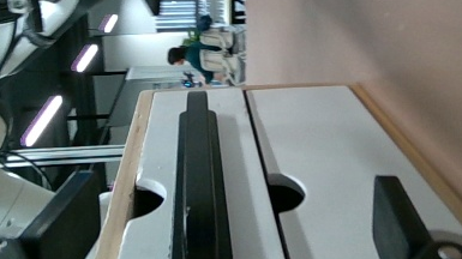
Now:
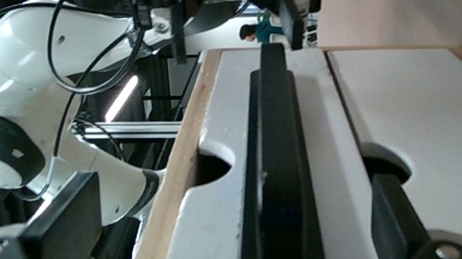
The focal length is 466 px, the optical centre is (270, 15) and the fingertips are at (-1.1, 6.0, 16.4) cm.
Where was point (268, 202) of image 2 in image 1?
[191, 228]
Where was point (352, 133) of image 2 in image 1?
[261, 166]
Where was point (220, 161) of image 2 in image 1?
[154, 195]
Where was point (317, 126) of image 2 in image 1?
[233, 161]
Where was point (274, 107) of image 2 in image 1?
[197, 145]
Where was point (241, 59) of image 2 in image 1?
[171, 100]
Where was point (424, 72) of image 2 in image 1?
[325, 108]
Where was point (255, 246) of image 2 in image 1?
out of view
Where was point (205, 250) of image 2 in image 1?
out of view
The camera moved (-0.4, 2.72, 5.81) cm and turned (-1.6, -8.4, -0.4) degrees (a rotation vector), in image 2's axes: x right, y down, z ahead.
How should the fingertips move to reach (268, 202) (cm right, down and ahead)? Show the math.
Same point in image 1: (191, 228)
Lens distortion: small
With the camera's turn undone = (191, 228) rotated by (1.6, 8.4, 0.4) degrees = (259, 209)
Disparity in x = 259 − 268 = -9 px, too small to triangulate
Estimated depth ≈ 13.1 cm
Right of the camera = (x − centre x) × depth ÷ focal length = (268 − 270) × 13.1 ÷ 466 = -0.1 cm
Down from the camera = (y − centre y) × depth ÷ focal length = (202 − 15) × 13.1 ÷ 466 = 5.3 cm
Offset = (right, down, depth) − fingertips = (-0.1, 5.3, 13.1) − (-1.1, 6.0, 16.4) = (1.0, -0.7, -3.3) cm
Between the fingers? maybe
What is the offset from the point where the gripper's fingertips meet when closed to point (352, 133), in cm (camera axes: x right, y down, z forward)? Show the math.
Same point in image 1: (261, 166)
Lens distortion: small
With the camera's turn undone = (261, 166) rotated by (1.6, 8.4, 0.4) degrees = (328, 153)
Disparity in x = 328 − 352 = -24 px
Pixels from centre = 328 − 270 = 58 px
Depth = (focal length × move right − pixels from centre × move ahead) ÷ disparity = (466 × (-0.4) − 58 × 5.81) ÷ (-24) = (-186.4 − 336.98) ÷ (-24) = -523.38 ÷ (-24) = 21.8 cm
Right of the camera = (x − centre x) × depth ÷ focal length = (352 − 270) × 21.8 ÷ 466 = 3.8 cm
Down from the camera = (y − centre y) × depth ÷ focal length = (133 − 15) × 21.8 ÷ 466 = 5.5 cm
Offset = (right, down, depth) − fingertips = (3.8, 5.5, 21.8) − (-1.1, 6.0, 16.4) = (4.9, -0.5, 5.4) cm
Between the fingers? no
